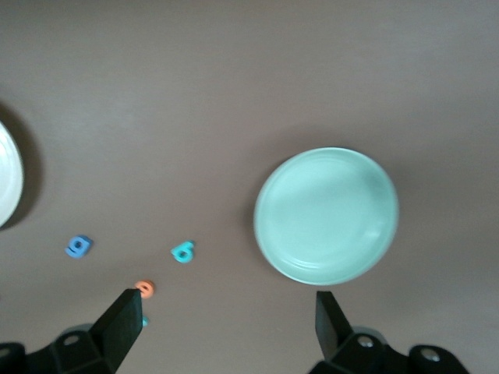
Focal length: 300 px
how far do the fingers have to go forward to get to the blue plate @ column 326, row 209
27.0cm
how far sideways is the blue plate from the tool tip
Right: 12.1cm
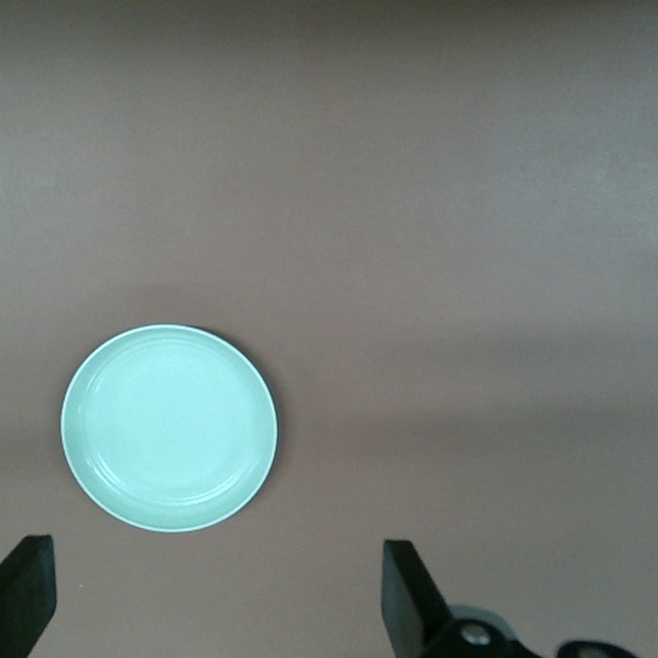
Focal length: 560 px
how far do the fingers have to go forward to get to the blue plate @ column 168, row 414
36.5cm
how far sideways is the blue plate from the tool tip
Left: 7.3cm
